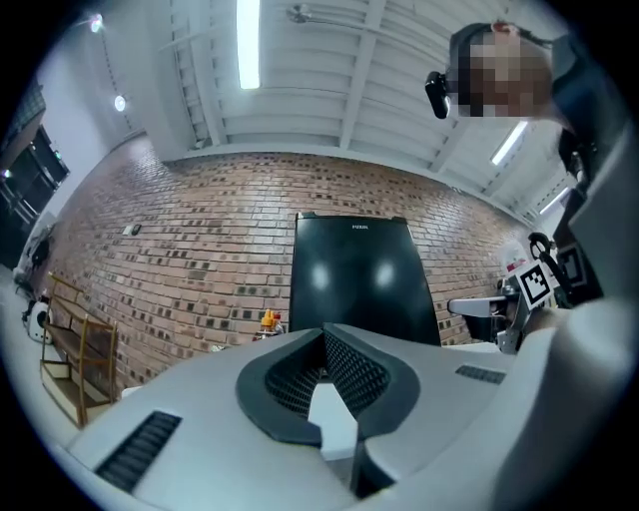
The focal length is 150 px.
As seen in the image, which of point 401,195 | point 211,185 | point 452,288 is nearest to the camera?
point 452,288

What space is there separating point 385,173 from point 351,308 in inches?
62.50

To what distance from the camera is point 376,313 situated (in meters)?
0.353

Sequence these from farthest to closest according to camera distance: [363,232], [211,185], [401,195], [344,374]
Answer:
1. [401,195]
2. [211,185]
3. [363,232]
4. [344,374]

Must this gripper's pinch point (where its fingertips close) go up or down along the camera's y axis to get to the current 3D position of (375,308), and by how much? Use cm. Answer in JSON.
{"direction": "down", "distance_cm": 8.6}

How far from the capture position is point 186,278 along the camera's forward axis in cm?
67.8

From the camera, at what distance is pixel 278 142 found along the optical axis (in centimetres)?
161.0

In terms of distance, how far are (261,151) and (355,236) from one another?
1.528 m

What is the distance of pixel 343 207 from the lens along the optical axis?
1.077 m

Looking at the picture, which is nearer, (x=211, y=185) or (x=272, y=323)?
(x=272, y=323)

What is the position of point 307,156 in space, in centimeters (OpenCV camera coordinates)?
(-14.3, -99.8, 137.4)

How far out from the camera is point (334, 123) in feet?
4.755

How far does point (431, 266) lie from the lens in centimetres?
92.8

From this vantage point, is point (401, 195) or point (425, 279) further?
point (401, 195)

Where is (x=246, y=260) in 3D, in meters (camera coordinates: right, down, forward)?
(-0.416, 0.038, 0.786)

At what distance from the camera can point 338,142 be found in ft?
5.286

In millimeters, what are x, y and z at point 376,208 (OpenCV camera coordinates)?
(442, -366, 1129)

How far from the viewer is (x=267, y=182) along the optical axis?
1.108 meters

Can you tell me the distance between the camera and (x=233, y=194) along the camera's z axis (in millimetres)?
1008

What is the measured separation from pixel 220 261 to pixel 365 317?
803mm

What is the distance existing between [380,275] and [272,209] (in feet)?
2.788

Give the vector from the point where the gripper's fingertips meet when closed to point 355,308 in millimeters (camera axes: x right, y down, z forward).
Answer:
(78, 83, 246)

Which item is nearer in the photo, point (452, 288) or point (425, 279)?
point (425, 279)

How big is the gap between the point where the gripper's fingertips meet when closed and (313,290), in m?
0.269

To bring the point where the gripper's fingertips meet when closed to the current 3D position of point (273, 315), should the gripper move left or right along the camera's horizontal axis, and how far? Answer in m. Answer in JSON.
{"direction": "left", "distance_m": 0.148}

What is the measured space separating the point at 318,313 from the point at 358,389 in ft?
0.946

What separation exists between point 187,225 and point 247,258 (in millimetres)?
561
